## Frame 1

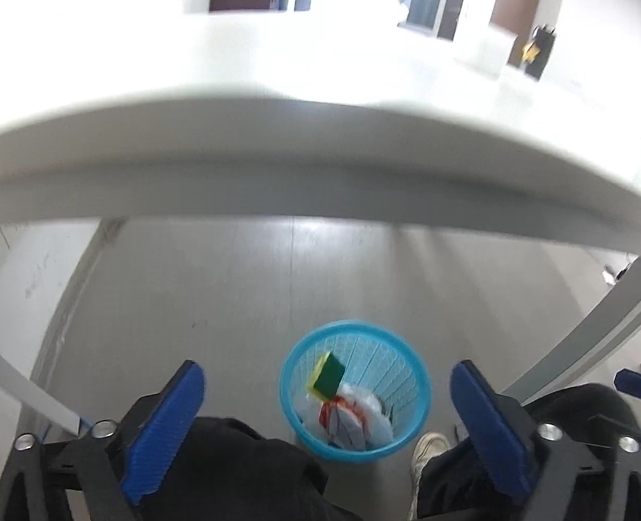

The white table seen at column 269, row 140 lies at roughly four inches from the camera.
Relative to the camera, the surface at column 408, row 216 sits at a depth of five inches.
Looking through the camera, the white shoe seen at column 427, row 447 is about twenty-five inches away.
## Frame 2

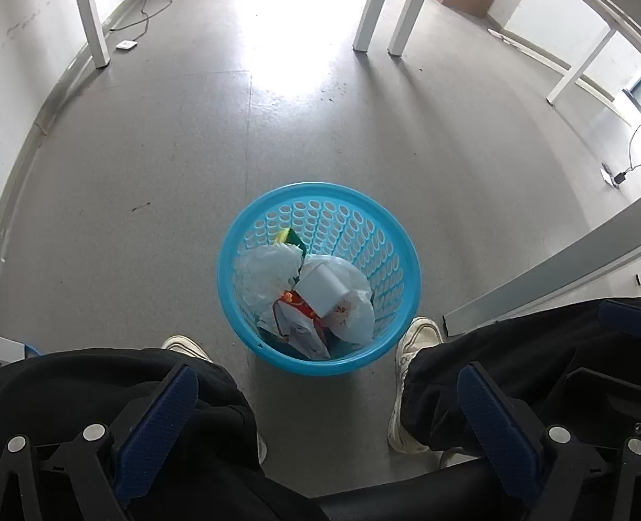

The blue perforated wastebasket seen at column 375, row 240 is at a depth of twenty inches.
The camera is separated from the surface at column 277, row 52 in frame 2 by forty inches.
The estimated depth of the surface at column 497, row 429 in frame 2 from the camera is three inches.
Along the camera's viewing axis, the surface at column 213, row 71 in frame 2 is thirty-six inches out.
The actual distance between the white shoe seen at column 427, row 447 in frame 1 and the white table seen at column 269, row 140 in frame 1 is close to thirty inches.
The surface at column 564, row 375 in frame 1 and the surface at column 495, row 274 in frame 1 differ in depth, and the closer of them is the surface at column 564, row 375 in frame 1.
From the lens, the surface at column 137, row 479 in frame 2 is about two inches away.
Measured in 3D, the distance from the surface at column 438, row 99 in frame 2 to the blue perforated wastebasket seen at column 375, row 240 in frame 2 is thirty-four inches.
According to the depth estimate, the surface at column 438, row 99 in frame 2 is forty-one inches from the camera.
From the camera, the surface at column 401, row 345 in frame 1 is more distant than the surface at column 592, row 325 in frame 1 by ten inches.
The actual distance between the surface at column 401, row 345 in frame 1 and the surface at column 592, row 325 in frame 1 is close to fourteen inches.
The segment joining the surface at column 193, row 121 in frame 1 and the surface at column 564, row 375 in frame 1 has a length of twenty-three inches.
